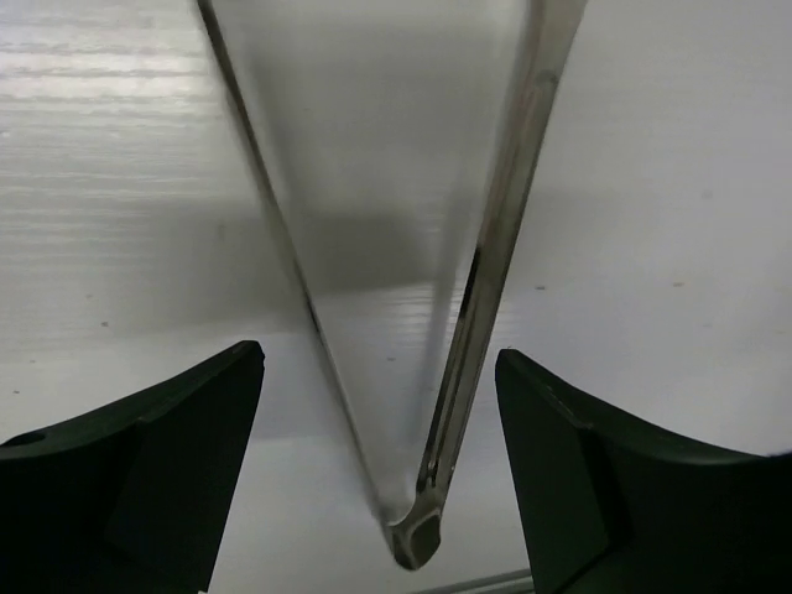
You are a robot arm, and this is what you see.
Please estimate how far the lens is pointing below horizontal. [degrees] 64
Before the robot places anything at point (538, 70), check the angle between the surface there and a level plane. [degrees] 1
